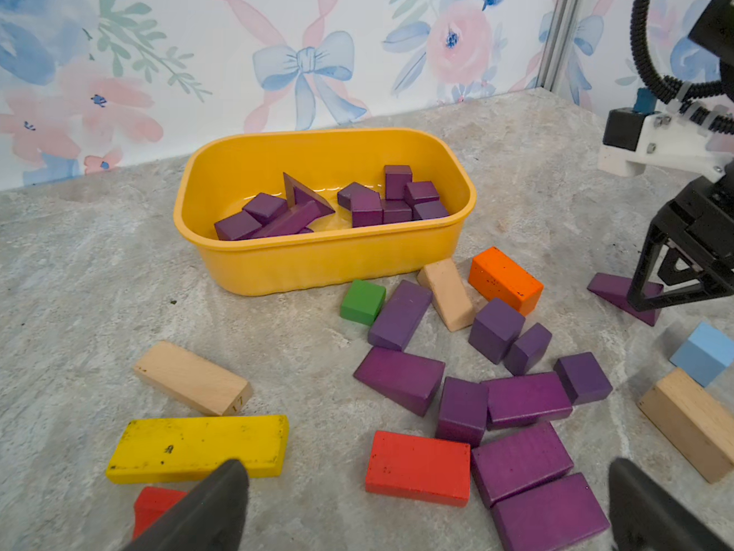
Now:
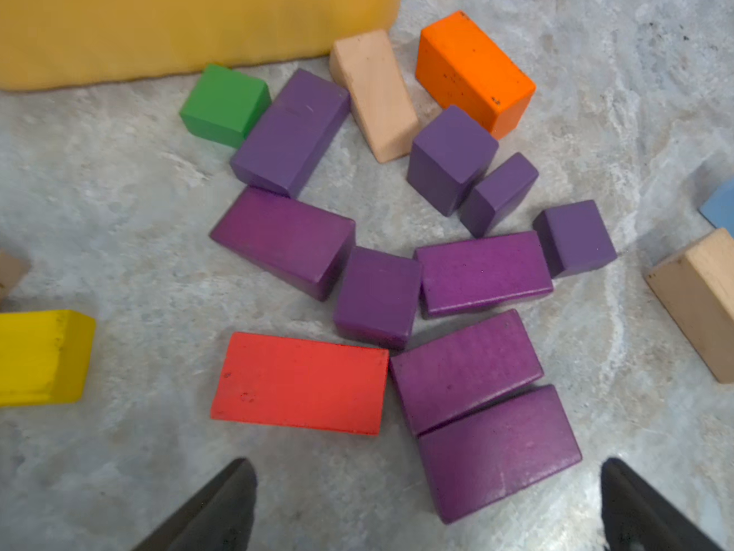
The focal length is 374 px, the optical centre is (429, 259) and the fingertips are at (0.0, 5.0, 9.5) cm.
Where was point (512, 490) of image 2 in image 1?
[561, 546]
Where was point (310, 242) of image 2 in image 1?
[418, 376]
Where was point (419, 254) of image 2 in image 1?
[483, 384]
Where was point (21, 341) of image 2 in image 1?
[261, 431]
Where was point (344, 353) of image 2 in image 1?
[442, 445]
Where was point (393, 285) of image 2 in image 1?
[469, 402]
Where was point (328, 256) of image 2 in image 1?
[431, 383]
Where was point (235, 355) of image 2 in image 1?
[378, 444]
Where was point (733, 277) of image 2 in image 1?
[691, 398]
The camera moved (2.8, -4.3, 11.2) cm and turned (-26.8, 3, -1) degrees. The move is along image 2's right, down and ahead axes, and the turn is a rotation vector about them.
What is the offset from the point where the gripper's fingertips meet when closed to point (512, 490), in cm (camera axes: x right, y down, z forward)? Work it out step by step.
In image 1: (561, 546)
Lens distortion: small
Corrected for the turn = (561, 546) rotated by (26.8, -3, 1) degrees = (514, 329)
Shift in y = 329 - 490 = -161 px
Pixels from centre = 329 - 259 = 70 px
Depth = (focal length * move down - pixels from centre * move ahead) / shift = (374 * (-4.3) - 70 * 11.2) / (-161) = (-1608.2 - 784) / (-161) = -2392.2 / (-161) = 14.9 cm
Right of the camera: about 3.3 cm
Down from the camera: about 8.7 cm
Offset = (right, down, depth) - fingertips = (3.3, 8.7, 14.9) - (0.0, 5.0, 9.5) = (3.3, 3.7, 5.4) cm
Between the fingers? no
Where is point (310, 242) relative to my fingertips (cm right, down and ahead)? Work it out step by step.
In image 1: (418, 376)
Lens distortion: small
Corrected for the turn = (418, 376) rotated by (26.8, -3, 1) degrees = (398, 197)
Shift in x = 398 - 310 = 88 px
Pixels from centre = 398 - 429 = -31 px
Depth = (focal length * move right - pixels from centre * move ahead) / shift = (374 * 2.8 - (-31) * 11.2) / 88 = (1047.2 - (-347.2)) / 88 = 1394.4 / 88 = 15.8 cm
Right of the camera = (x - centre x) * depth / focal length = (310 - 429) * 15.8 / 374 = -5.0 cm
Down from the camera = (y - centre y) * depth / focal length = (242 - 259) * 15.8 / 374 = -0.7 cm
Offset = (right, down, depth) - fingertips = (-5.0, -0.7, 15.8) - (0.0, 5.0, 9.5) = (-5.0, -5.7, 6.3) cm
Between the fingers? no
